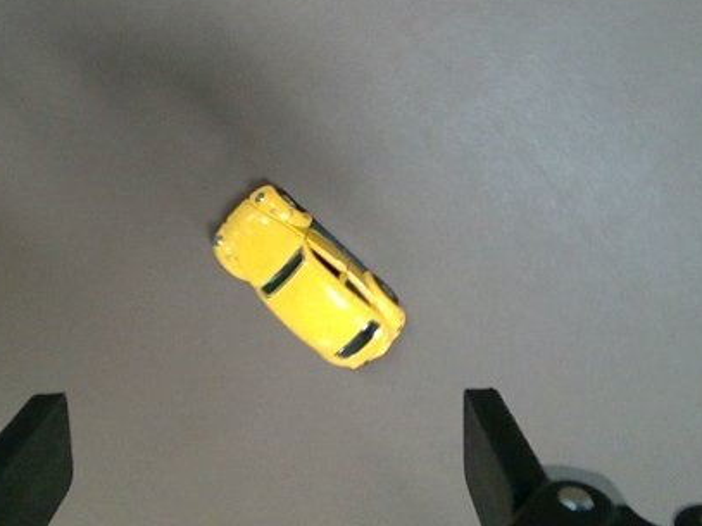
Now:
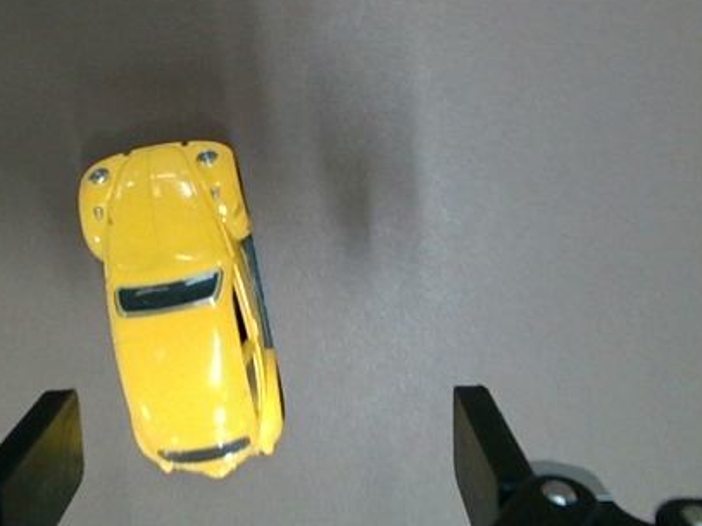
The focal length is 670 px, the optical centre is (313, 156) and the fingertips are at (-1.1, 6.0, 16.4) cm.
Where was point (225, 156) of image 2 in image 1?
[269, 191]
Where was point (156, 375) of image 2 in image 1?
[309, 316]
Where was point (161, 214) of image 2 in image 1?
[257, 239]
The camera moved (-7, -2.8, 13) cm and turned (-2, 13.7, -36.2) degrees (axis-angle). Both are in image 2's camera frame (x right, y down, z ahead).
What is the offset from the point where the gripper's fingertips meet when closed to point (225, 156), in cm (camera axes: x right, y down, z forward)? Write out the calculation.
Match in image 1: (269, 191)
Lens distortion: small
Corrected for the turn = (269, 191) rotated by (2, -13.7, 36.2) degrees = (108, 85)
Parallax in x = 108 - 225 = -117 px
Pixels from centre = 108 - 313 = -205 px
Depth = (focal length * move right - pixels from centre * move ahead) / parallax = (670 * (-7) - (-205) * 13) / (-117) = (-4690 - (-2665)) / (-117) = -2025 / (-117) = 17.3 cm
Right of the camera = (x - centre x) * depth / focal length = (225 - 313) * 17.3 / 670 = -2.3 cm
Down from the camera = (y - centre y) * depth / focal length = (156 - 156) * 17.3 / 670 = 0.0 cm
Offset = (right, down, depth) - fingertips = (-2.3, 0.0, 17.3) - (-1.1, 6.0, 16.4) = (-1.2, -6.0, 0.9) cm
Between the fingers? no
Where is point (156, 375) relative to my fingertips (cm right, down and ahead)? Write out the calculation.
Match in image 1: (309, 316)
Lens distortion: small
Corrected for the turn = (309, 316) rotated by (2, -13.7, 36.2) degrees = (65, 215)
Parallax in y = 215 - 375 = -160 px
Pixels from centre = 215 - 156 = 59 px
Depth = (focal length * move down - pixels from centre * move ahead) / parallax = (670 * (-2.8) - 59 * 13) / (-160) = (-1876 - 767) / (-160) = -2643 / (-160) = 16.5 cm
Right of the camera = (x - centre x) * depth / focal length = (156 - 313) * 16.5 / 670 = -3.9 cm
Down from the camera = (y - centre y) * depth / focal length = (375 - 156) * 16.5 / 670 = 5.4 cm
Offset = (right, down, depth) - fingertips = (-3.9, 5.4, 16.5) - (-1.1, 6.0, 16.4) = (-2.8, -0.6, 0.1) cm
Between the fingers? maybe
